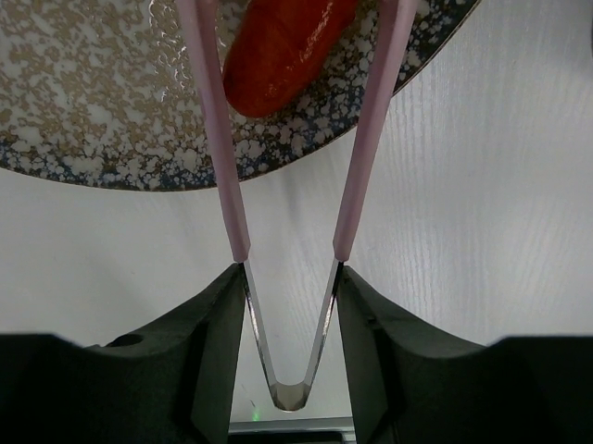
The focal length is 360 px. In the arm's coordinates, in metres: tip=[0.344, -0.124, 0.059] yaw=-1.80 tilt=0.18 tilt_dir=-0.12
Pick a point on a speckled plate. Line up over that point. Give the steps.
Speckled plate: pixel (93, 103)
Spot straight below the gripper: (296, 205)
Offset right in the picture ≈ -0.083 m
Offset up in the picture ≈ 0.056 m
Picture right, in the arm's axes = (cos(yaw), sin(yaw)) = (cos(-1.80), sin(-1.80)) = (-0.227, -0.974)
Picture up, in the arm's axes = (-sin(yaw), cos(yaw)) = (0.974, -0.227)
Move = offset right × picture right + offset up × picture up = -0.083 × (-0.227, -0.974) + 0.056 × (0.974, -0.227) = (0.073, 0.068) m
Goal = tip + move = (0.344, -0.124) + (0.073, 0.068) = (0.417, -0.056) m
Distance to move = √(0.073² + 0.068²) = 0.100 m
Lined up already (within 0.02 m)? 0.100 ≥ 0.02, so no
